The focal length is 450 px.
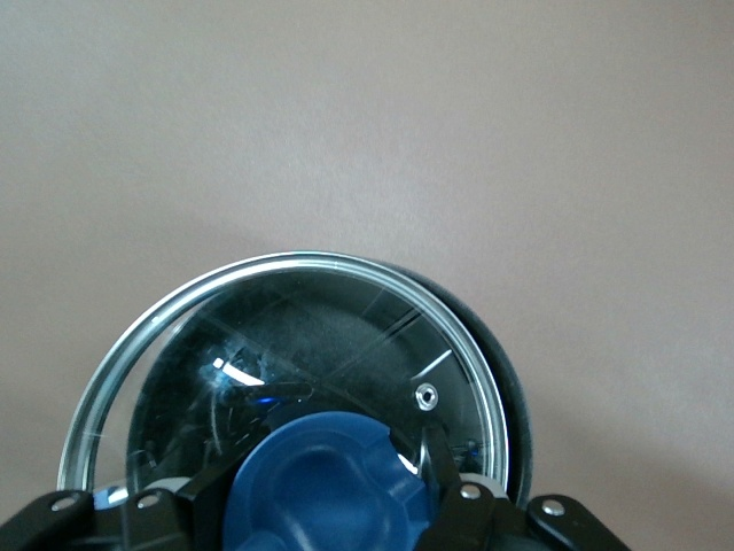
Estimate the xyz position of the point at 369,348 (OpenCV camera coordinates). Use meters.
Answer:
(0.000, 0.031, 0.201)

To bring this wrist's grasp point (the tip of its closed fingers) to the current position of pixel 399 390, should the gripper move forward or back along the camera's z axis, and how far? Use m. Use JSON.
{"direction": "forward", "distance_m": 0.035}

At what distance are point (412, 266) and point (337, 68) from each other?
130mm

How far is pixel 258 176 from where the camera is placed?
267 millimetres

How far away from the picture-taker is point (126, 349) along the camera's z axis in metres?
0.17

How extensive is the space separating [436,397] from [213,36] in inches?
9.67

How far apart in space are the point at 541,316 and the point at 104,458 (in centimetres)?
23.9

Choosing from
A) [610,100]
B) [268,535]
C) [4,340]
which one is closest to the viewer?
[268,535]

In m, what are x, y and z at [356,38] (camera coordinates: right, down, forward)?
(-0.009, -0.149, 0.272)

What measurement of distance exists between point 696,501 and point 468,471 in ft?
0.64

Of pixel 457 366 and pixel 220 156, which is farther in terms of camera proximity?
pixel 220 156

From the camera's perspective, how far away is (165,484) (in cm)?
13.0

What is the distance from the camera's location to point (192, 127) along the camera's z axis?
0.27 metres

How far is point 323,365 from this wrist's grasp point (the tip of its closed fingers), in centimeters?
4.6

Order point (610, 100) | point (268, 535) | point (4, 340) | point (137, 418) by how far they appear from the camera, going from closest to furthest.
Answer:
point (268, 535) < point (137, 418) < point (4, 340) < point (610, 100)

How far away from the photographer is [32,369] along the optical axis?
0.844 feet

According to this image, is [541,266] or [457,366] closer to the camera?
[457,366]

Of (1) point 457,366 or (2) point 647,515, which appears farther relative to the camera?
(2) point 647,515

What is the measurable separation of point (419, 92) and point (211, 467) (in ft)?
0.78

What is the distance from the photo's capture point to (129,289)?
0.857ft

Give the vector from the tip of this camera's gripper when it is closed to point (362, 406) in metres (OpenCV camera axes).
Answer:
(0.007, -0.005, 0.036)

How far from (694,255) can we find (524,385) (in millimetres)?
138

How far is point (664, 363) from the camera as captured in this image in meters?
0.28

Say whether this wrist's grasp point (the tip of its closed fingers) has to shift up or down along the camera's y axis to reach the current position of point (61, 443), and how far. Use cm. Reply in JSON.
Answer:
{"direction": "down", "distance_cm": 3.3}

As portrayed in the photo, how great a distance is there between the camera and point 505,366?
0.643 ft

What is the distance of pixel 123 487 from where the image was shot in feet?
0.58

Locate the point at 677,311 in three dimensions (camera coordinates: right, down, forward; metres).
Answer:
(0.195, 0.020, 0.280)
